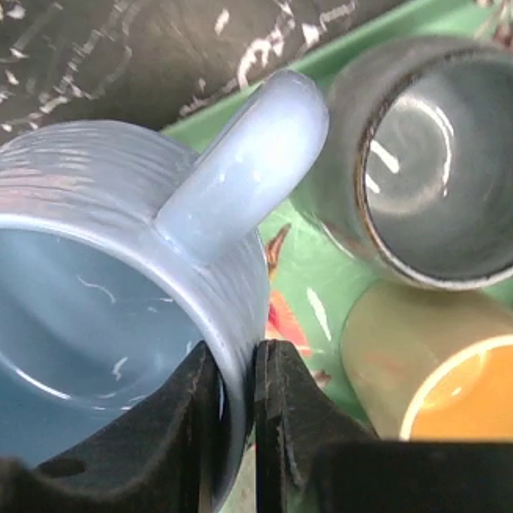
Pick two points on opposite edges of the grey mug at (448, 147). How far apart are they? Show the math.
Physical size ≈ 8.5 cm
Opposite edges: (445, 289), (451, 36)
Size in the image = √((451 − 445)² + (289 − 36)²) = 253 px
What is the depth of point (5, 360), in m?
0.189
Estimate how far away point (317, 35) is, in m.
0.273
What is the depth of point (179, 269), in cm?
11.7
